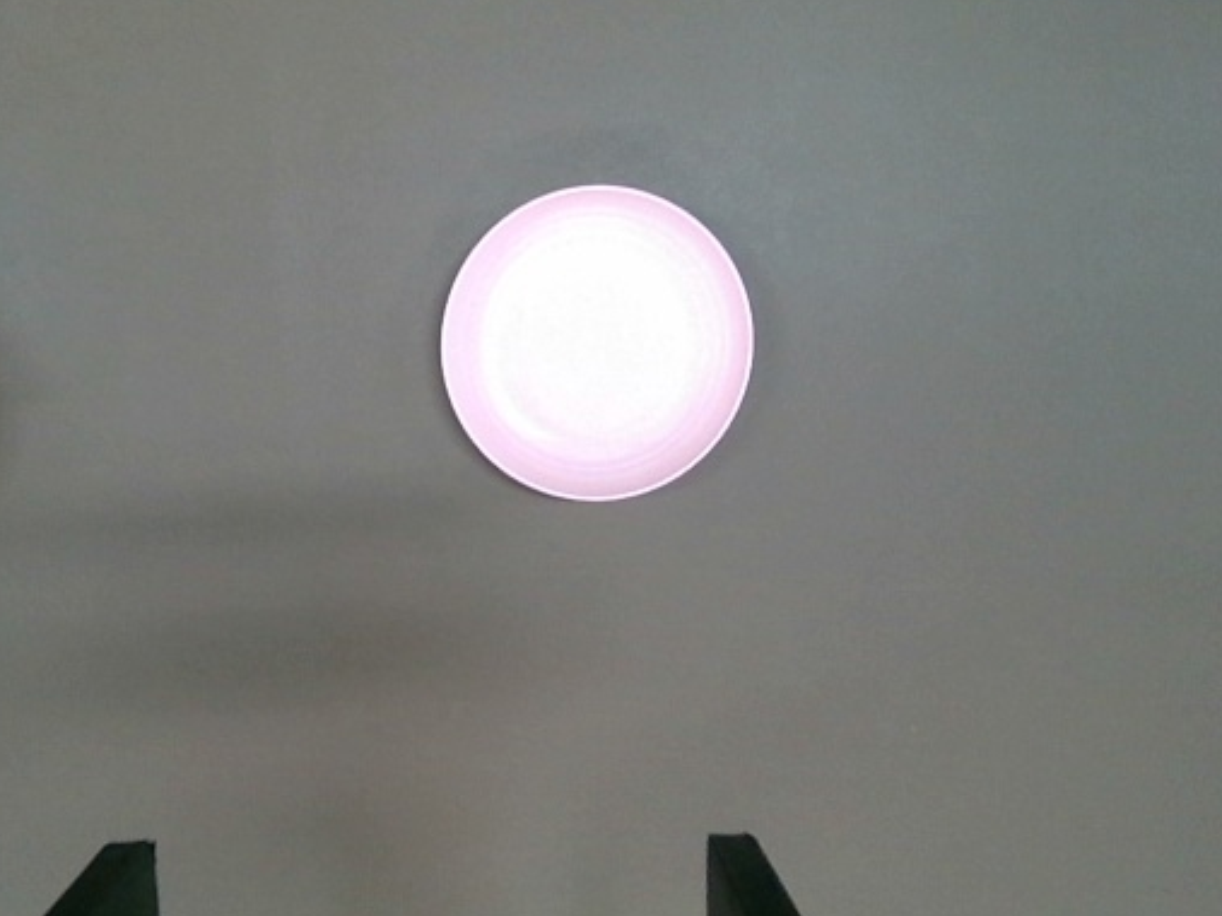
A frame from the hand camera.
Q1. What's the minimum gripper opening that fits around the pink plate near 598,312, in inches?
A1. Approx. 7.8 in.

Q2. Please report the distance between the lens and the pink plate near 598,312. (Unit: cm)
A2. Approx. 60.2 cm.

